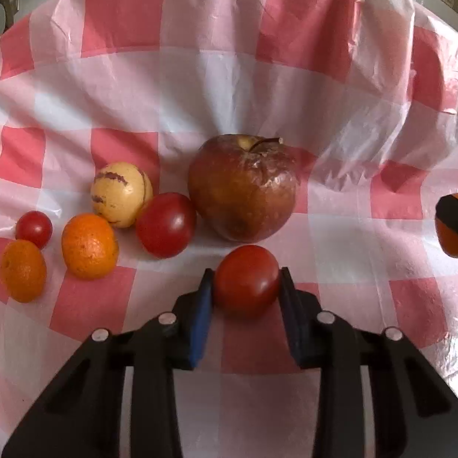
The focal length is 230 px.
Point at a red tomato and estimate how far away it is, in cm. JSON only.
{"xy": [247, 277], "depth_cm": 10.6}
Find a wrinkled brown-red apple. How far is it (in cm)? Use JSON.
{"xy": [241, 188], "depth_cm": 11.0}
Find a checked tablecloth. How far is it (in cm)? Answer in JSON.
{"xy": [212, 86], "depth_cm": 11.7}
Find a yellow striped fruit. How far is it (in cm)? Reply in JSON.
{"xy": [121, 194], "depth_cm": 11.9}
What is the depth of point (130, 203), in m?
0.123
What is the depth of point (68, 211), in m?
0.144
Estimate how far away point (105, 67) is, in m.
0.098
